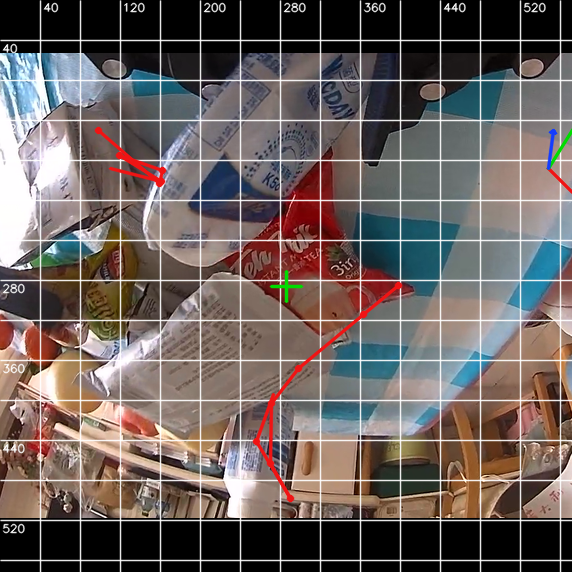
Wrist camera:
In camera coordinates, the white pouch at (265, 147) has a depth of 6.8 cm.
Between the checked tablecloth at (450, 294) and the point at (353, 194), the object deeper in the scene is the checked tablecloth at (450, 294).
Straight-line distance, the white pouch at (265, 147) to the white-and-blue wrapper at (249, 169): 0.6 cm.
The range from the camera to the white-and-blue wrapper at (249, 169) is 7.0 cm.
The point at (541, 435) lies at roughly 100.2 cm from the camera.
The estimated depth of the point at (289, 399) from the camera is 33.7 cm.
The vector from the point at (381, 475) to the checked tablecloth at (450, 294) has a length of 131.6 cm.
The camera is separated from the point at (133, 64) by 6.1 cm.
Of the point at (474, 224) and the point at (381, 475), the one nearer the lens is the point at (474, 224).
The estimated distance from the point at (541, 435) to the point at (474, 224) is 145.4 cm.
